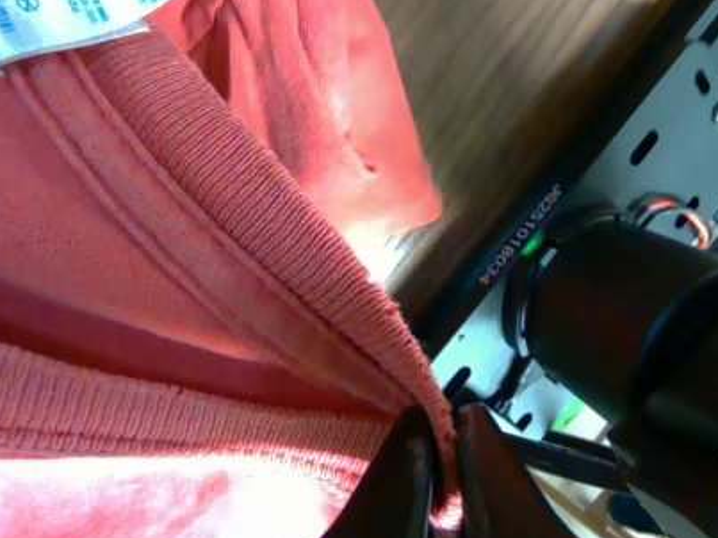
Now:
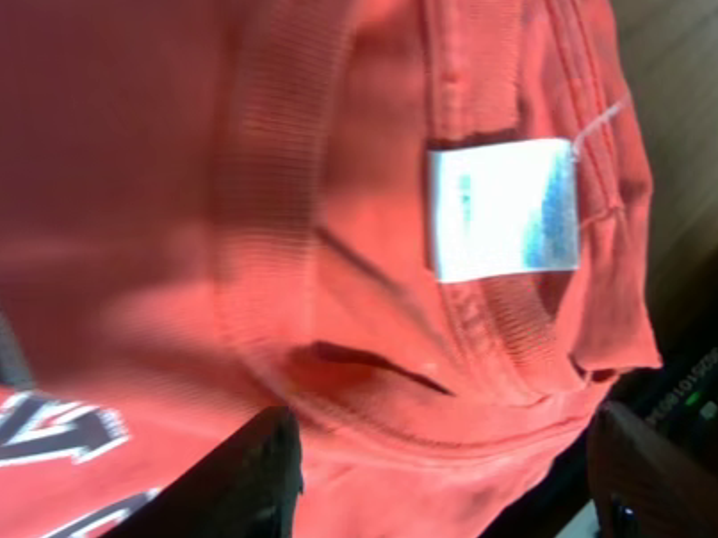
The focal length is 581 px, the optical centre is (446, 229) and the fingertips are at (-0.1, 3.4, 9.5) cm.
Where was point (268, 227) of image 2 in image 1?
out of view
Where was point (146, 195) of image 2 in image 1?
out of view
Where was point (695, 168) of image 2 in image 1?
out of view
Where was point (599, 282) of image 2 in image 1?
[263, 74]
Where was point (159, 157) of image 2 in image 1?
out of view
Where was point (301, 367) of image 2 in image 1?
out of view
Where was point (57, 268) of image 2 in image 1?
out of view
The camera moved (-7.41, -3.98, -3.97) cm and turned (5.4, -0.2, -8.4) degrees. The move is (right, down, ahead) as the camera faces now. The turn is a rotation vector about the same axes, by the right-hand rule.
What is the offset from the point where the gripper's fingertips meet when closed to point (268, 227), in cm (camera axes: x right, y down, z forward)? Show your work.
Same point in image 1: out of view, so can't triangulate
Estimated depth ≈ 12.8 cm
Right of the camera = (x - centre x) × depth / focal length = (268 - 446) × 12.8 / 581 = -3.9 cm
Down from the camera = (y - centre y) × depth / focal length = (227 - 229) × 12.8 / 581 = 0.0 cm
From the fingertips = (right, down, depth) - fingertips = (-3.9, 0.0, 12.8) - (-0.1, 3.4, 9.5) = (-3.8, -3.4, 3.3) cm
Between the fingers? no
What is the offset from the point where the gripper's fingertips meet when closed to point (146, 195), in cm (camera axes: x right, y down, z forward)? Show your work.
Same point in image 1: out of view, so can't triangulate
Estimated depth ≈ 12.3 cm
Right of the camera = (x - centre x) × depth / focal length = (146 - 446) × 12.3 / 581 = -6.4 cm
Down from the camera = (y - centre y) × depth / focal length = (195 - 229) × 12.3 / 581 = -0.7 cm
From the fingertips = (right, down, depth) - fingertips = (-6.4, -0.7, 12.3) - (-0.1, 3.4, 9.5) = (-6.3, -4.1, 2.8) cm
Between the fingers? no
